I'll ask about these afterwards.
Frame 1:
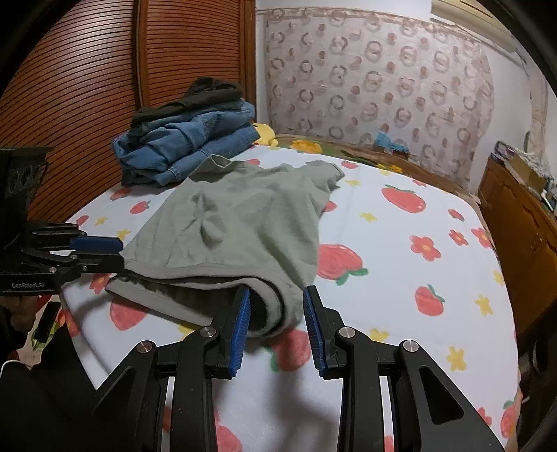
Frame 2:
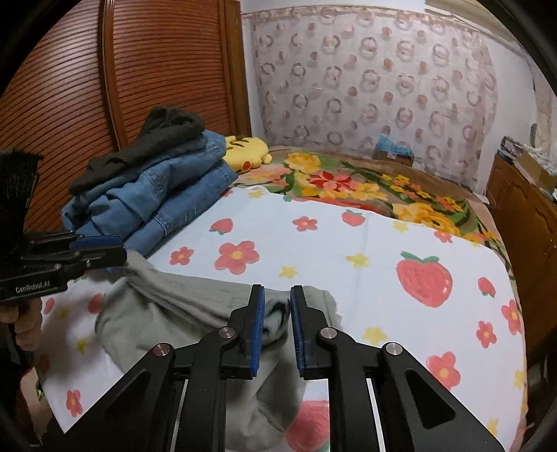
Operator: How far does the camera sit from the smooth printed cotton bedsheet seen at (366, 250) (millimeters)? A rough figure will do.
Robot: 261
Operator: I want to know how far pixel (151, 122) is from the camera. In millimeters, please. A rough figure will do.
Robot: 285
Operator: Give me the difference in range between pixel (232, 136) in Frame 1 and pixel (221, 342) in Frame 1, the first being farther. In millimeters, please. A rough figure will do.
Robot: 339
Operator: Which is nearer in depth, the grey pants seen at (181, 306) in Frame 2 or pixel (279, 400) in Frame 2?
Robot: pixel (279, 400) in Frame 2
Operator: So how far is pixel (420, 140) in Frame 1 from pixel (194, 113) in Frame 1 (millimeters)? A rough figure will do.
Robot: 1935
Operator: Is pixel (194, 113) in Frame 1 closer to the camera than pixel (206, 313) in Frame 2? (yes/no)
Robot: No
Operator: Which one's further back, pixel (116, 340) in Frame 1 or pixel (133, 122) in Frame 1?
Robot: pixel (133, 122) in Frame 1
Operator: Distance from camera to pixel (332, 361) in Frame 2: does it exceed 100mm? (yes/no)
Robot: No
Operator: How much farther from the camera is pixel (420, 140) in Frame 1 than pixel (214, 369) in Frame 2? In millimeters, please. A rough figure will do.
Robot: 1430
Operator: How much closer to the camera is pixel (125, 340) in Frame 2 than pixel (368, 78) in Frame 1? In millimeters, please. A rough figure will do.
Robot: 1250
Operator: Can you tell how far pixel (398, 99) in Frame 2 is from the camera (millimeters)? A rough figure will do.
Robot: 1305
